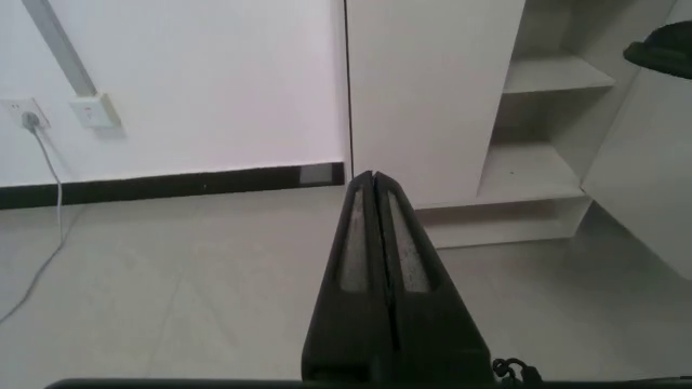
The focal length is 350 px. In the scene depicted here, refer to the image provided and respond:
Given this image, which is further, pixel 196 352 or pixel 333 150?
pixel 333 150

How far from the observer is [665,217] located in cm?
43.9

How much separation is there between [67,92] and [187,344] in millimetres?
475

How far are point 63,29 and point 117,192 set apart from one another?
1.013 ft

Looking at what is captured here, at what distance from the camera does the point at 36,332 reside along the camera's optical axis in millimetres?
542

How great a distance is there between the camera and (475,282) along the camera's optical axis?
22.99 inches

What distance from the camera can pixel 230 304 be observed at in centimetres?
56.4

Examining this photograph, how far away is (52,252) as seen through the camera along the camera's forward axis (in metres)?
0.65

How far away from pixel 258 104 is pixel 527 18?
1.578ft

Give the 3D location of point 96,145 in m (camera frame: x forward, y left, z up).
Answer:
(0.663, 0.473, 0.103)

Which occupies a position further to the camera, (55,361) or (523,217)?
(523,217)

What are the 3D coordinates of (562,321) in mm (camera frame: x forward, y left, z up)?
(526, -330, -185)

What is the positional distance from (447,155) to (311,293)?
30.5cm

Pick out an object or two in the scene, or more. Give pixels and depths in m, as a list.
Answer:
- floor (195, 292): 0.581 m

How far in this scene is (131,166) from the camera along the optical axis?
695 mm

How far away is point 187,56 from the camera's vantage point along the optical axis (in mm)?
583

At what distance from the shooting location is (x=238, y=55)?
0.59 metres
